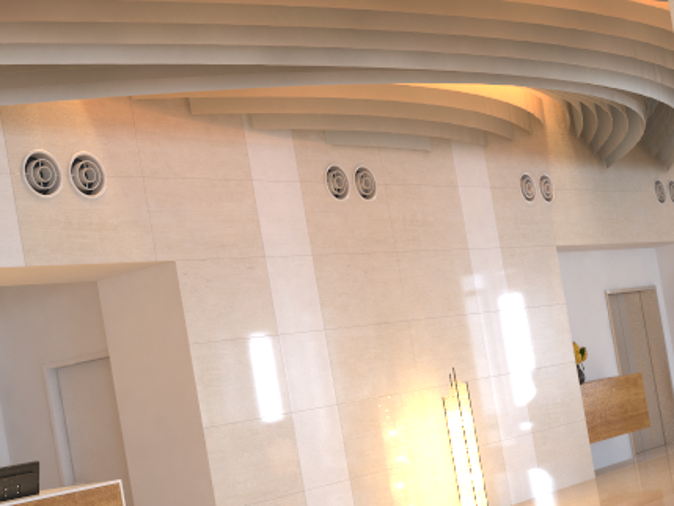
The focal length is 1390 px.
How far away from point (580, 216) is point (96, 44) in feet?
28.4

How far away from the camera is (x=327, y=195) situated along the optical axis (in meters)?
12.4

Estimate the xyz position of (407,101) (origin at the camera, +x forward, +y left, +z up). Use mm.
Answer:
(12451, -634, 1337)

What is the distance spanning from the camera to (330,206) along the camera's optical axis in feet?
40.7

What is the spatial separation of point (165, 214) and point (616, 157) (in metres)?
6.89

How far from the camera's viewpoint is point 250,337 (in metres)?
11.3

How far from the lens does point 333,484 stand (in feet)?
38.4

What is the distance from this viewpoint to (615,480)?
14.4 metres

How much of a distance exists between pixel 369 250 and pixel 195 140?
2.20m

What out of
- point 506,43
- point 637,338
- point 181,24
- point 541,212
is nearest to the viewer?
point 181,24

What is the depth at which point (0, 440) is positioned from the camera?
12452mm

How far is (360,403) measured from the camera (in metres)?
12.2

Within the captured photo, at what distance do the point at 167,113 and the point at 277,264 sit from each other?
1.56 meters

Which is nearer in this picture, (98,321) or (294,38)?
(294,38)

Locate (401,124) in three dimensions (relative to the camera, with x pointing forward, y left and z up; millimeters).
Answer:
(13019, -604, 1181)

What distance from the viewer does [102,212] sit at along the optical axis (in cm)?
1038

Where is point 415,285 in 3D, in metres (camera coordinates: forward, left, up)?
(13.15, -0.74, -0.30)

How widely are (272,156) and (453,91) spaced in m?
2.10

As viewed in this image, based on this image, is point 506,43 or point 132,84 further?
point 506,43

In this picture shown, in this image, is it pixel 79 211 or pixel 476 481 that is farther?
pixel 476 481

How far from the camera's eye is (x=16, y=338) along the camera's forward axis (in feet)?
40.5

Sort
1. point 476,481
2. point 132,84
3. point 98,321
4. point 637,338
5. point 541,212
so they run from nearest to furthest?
point 132,84, point 98,321, point 476,481, point 541,212, point 637,338

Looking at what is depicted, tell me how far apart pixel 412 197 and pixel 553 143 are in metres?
2.96
